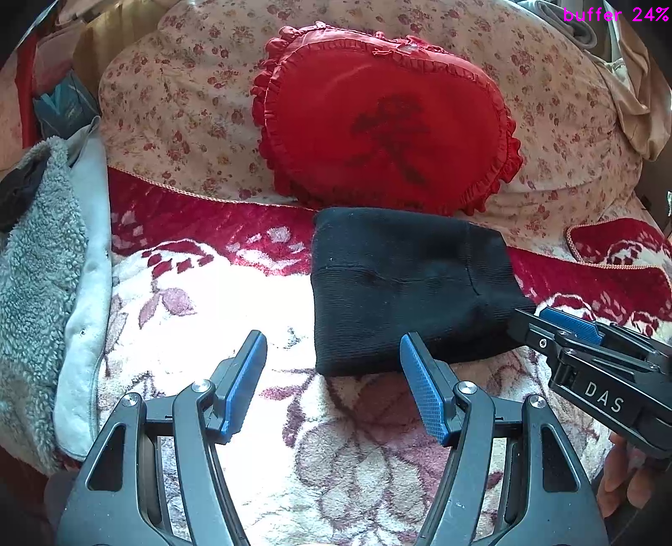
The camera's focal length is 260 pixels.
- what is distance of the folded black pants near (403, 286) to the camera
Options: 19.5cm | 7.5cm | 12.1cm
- 19.5cm
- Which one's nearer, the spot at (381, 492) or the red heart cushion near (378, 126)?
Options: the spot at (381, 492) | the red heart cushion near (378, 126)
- the spot at (381, 492)
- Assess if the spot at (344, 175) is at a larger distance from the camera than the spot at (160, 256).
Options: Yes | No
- Yes
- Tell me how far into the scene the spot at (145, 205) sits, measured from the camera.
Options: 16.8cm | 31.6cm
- 31.6cm
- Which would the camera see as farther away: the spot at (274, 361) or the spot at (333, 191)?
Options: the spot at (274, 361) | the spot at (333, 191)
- the spot at (333, 191)
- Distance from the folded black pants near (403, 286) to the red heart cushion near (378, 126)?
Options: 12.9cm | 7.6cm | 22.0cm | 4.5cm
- 22.0cm
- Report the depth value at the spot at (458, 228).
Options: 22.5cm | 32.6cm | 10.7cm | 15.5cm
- 22.5cm
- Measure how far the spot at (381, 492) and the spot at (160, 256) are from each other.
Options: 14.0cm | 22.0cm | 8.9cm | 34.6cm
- 34.6cm
